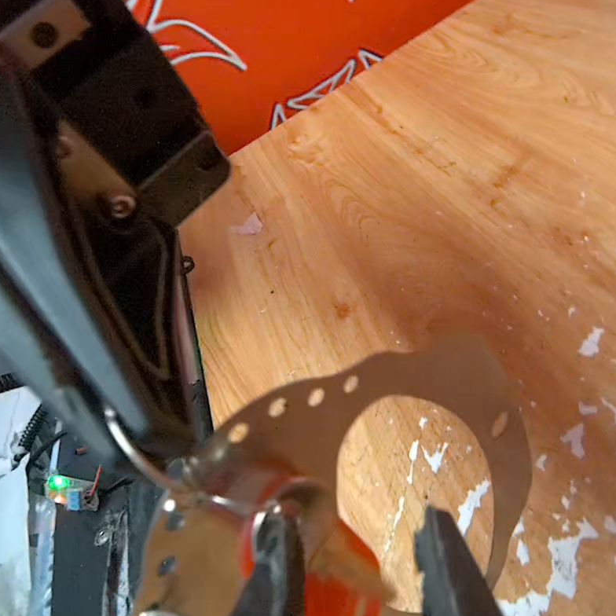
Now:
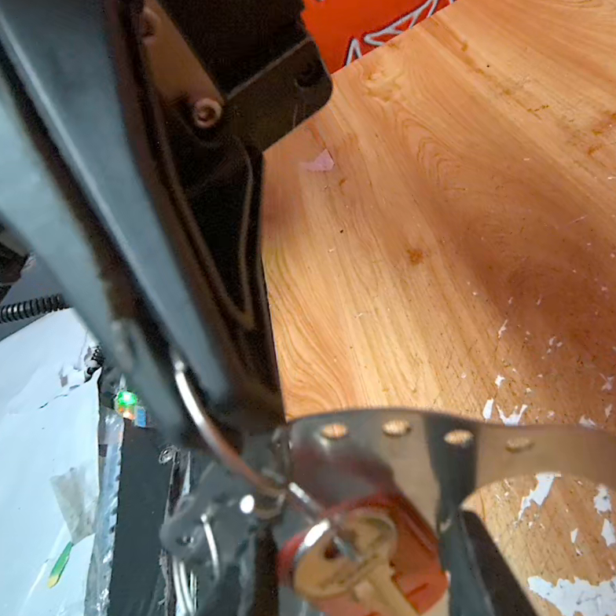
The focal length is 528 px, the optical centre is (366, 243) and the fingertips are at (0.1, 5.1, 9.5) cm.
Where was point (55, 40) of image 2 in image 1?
out of view
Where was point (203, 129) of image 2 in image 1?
[119, 219]
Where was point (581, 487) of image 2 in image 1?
[497, 513]
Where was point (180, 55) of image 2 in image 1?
[94, 164]
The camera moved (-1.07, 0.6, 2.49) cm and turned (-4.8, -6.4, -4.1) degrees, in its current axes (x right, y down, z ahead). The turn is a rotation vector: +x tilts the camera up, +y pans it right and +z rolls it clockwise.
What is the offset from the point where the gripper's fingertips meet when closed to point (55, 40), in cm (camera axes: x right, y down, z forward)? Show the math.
In image 1: out of view, so can't triangulate
Estimated depth ≈ 7.5 cm
Right of the camera ≈ -4.4 cm
Down from the camera ≈ -2.7 cm
Offset = (right, down, depth) - fingertips = (-4.4, -2.7, 7.5) - (0.1, 5.1, 9.5) = (-4.5, -7.8, -2.0) cm
Is that point where the fingertips would close? no
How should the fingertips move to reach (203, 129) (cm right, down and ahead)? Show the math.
In image 1: (119, 219)
Lens distortion: small, but non-square pixels can throw off triangulation
Estimated depth ≈ 11.4 cm
Right of the camera ≈ -3.5 cm
Down from the camera ≈ -2.3 cm
Offset = (right, down, depth) - fingertips = (-3.5, -2.3, 11.4) - (0.1, 5.1, 9.5) = (-3.6, -7.4, 1.9) cm
Is that point where the fingertips would close? no
